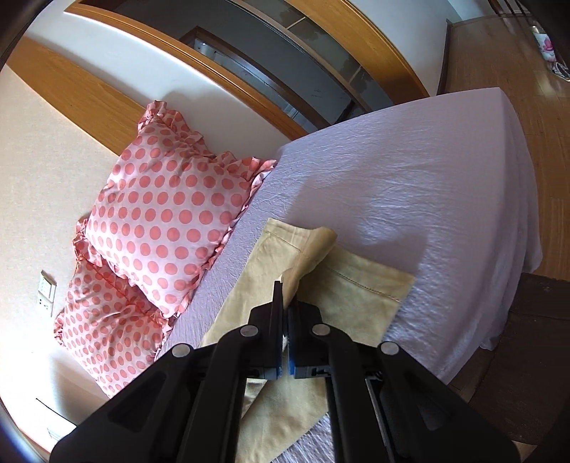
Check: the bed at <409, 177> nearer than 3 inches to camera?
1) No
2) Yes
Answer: 1) No
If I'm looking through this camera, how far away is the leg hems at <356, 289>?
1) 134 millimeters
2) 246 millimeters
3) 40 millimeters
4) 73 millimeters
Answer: 1) 134 millimeters
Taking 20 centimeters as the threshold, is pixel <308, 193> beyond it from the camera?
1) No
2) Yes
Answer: 2) Yes
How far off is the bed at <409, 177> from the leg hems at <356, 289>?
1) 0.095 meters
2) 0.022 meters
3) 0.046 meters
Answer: 1) 0.095 meters
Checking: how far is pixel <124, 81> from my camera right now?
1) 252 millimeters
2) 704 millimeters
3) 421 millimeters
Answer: 3) 421 millimeters
